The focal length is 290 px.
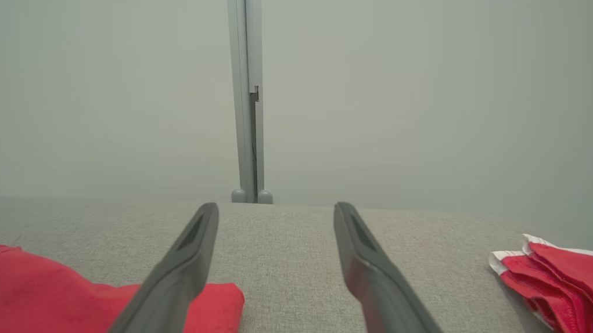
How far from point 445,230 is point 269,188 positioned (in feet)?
1.512

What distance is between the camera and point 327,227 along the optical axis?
1.201ft

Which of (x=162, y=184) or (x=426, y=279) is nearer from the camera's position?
(x=426, y=279)

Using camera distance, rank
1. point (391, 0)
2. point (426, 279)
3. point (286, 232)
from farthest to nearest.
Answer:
point (391, 0)
point (286, 232)
point (426, 279)

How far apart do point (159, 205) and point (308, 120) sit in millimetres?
398

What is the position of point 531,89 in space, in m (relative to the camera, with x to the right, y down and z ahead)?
(0.494, -0.162, 0.649)

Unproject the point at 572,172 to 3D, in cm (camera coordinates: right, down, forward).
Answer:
(64.5, 1.5, 71.1)

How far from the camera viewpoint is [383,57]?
636 mm

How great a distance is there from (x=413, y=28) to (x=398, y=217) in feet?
1.359

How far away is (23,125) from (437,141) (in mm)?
1056

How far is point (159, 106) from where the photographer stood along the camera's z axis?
0.685m

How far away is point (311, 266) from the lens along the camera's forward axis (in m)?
0.283

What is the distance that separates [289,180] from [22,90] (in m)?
0.722

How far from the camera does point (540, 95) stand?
2.143 ft

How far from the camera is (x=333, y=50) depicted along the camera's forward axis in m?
0.634

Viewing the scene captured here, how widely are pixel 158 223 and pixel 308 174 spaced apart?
1.445 feet

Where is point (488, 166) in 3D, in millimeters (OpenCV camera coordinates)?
(450, 2, 715)

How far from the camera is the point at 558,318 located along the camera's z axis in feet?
0.659

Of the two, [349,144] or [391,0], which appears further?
[349,144]

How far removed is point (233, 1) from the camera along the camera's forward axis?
605 mm

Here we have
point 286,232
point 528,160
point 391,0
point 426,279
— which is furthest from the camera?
point 528,160

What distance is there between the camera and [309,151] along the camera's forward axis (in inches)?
28.16

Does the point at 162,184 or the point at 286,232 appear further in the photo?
the point at 162,184
